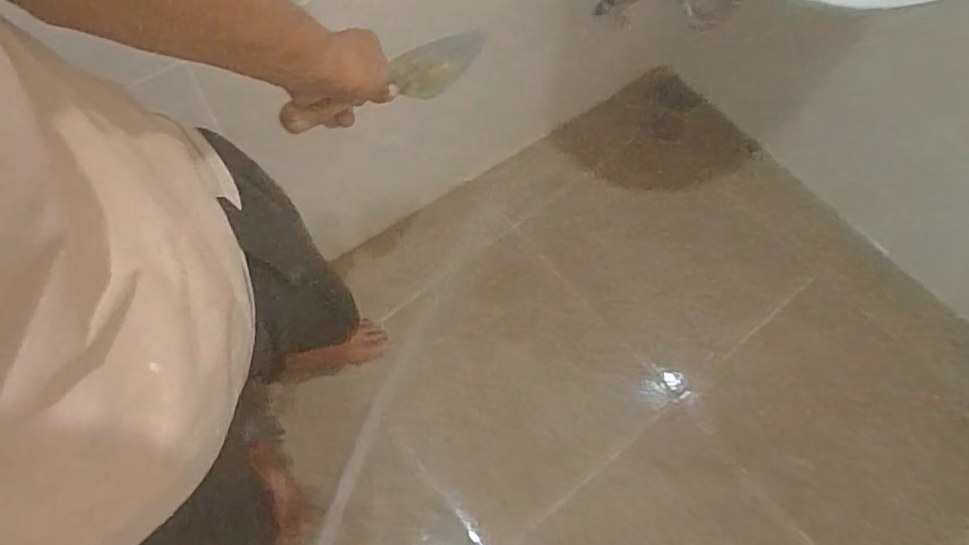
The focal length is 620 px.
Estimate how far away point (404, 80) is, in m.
0.64
